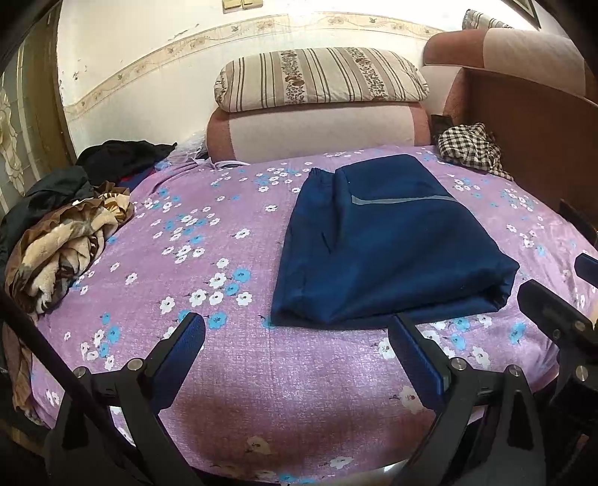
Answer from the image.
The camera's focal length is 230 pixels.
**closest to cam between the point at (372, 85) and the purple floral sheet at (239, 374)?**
The purple floral sheet at (239, 374).

